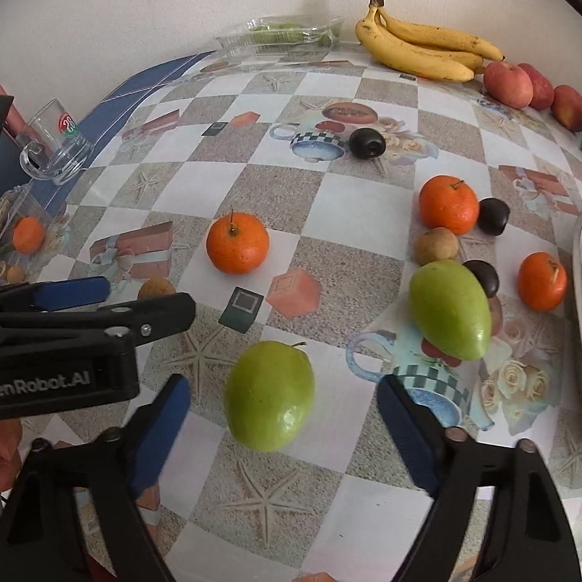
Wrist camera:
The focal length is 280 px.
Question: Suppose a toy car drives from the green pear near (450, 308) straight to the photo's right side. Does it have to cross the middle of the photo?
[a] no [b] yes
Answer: a

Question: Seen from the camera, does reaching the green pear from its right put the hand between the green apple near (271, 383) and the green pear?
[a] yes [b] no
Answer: b

